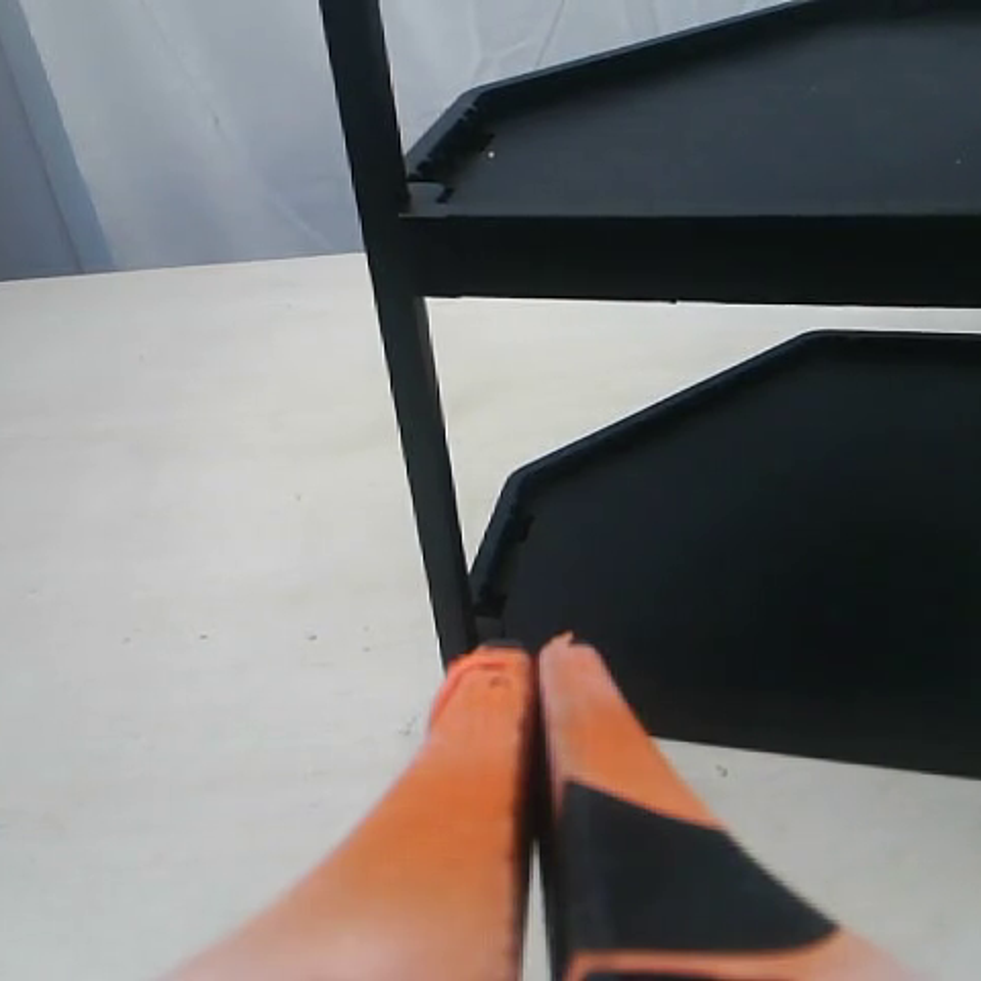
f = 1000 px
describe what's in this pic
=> Two orange gripper fingers point toward a black tiered rack standing on a pale surface, with a light sheet-like backdrop behind it.
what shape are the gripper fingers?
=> Long and tapered, narrowing toward the tips
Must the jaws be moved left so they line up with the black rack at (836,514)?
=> no
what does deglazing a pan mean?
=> Adding liquid to loosen the browned bits
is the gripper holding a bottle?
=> No, there's no bottle in the gripper.
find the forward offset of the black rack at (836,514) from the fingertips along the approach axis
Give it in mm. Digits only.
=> 279
